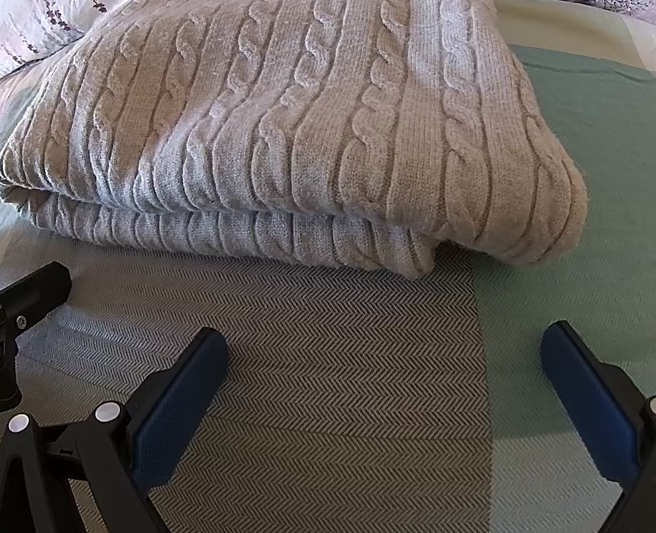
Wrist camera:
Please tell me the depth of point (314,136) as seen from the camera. 101 mm
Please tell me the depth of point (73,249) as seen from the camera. 156 mm
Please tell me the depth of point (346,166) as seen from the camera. 98 mm
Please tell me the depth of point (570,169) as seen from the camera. 95 mm
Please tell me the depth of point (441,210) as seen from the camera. 97 mm
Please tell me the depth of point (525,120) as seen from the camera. 98 mm
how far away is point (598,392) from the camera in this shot 72 mm
